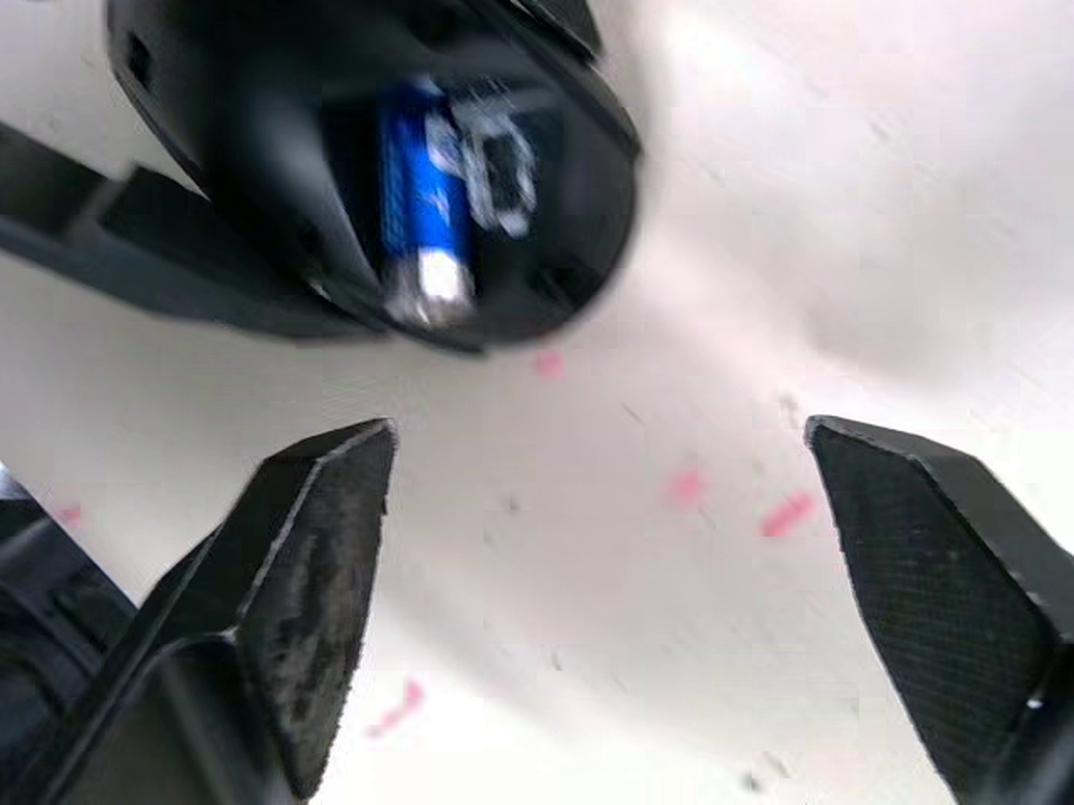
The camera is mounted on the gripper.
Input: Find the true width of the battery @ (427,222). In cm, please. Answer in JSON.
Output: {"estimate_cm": 1.4}
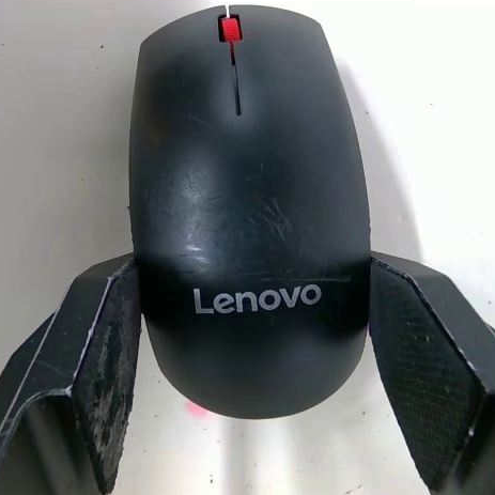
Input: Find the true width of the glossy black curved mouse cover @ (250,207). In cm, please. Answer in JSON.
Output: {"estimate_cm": 5.3}
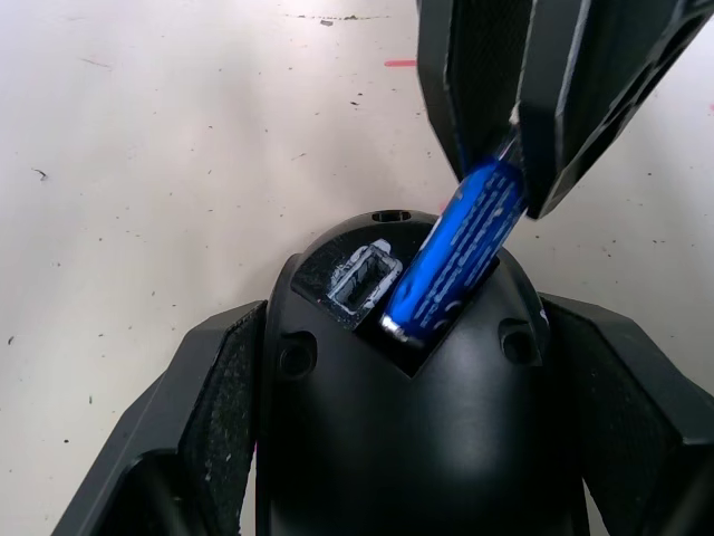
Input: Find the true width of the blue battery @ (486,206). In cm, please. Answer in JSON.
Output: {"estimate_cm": 1.3}
